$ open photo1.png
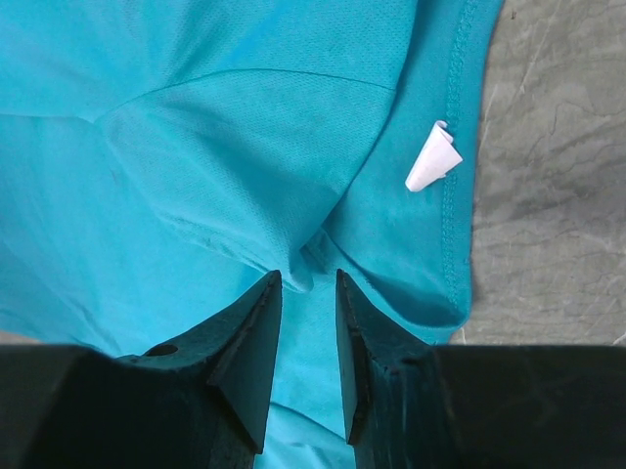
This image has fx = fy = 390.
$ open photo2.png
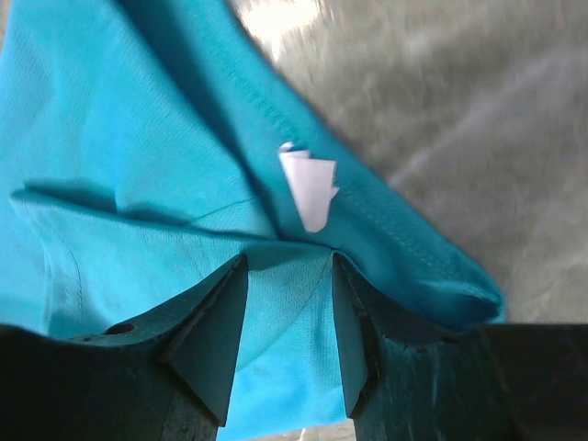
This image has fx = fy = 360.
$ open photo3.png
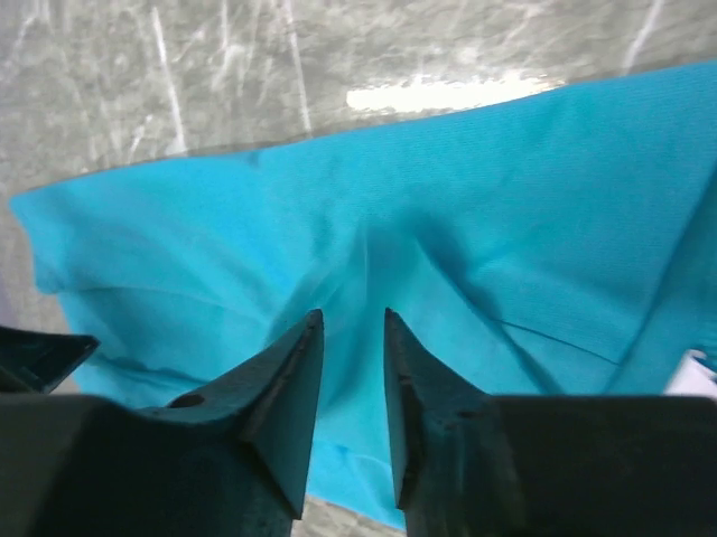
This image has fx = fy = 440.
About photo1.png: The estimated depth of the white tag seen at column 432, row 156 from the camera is 171 millimetres.
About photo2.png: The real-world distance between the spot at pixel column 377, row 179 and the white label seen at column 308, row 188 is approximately 24 millimetres.
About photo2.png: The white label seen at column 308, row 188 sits 130 millimetres from the camera.
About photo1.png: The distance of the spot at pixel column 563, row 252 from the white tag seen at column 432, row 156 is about 72 millimetres.
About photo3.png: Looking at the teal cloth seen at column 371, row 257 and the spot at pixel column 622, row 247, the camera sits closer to the spot at pixel column 622, row 247.
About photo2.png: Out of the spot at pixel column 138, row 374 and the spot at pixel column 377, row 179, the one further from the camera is the spot at pixel column 377, row 179.
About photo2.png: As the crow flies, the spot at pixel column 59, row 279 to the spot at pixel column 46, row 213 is 47 millimetres.
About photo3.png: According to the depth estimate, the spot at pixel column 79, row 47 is 320 millimetres from the camera.
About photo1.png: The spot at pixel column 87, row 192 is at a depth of 273 millimetres.
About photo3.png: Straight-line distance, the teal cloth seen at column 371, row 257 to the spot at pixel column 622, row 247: 105 millimetres.
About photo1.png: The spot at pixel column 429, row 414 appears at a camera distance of 33 millimetres.
